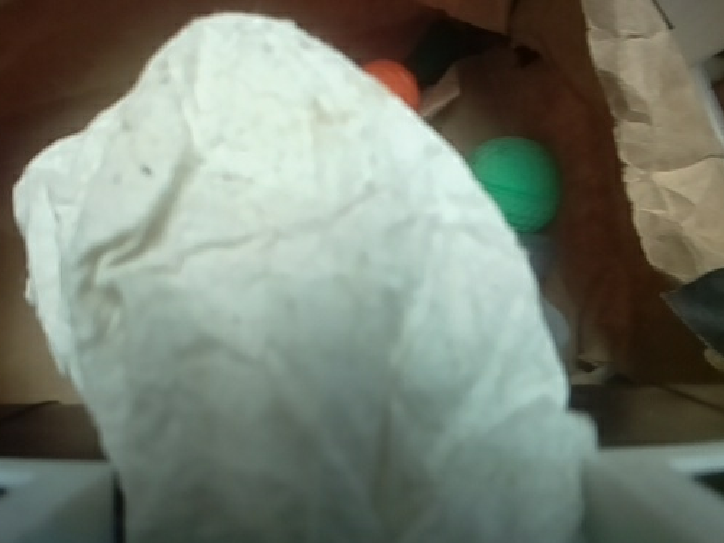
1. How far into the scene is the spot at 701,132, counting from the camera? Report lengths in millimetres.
117 mm
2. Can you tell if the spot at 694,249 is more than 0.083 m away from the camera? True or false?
true
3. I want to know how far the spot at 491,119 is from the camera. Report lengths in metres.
0.208 m
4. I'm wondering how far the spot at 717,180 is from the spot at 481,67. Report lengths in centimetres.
11.8 cm
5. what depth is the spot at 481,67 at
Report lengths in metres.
0.208 m
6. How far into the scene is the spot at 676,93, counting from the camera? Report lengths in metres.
0.115 m
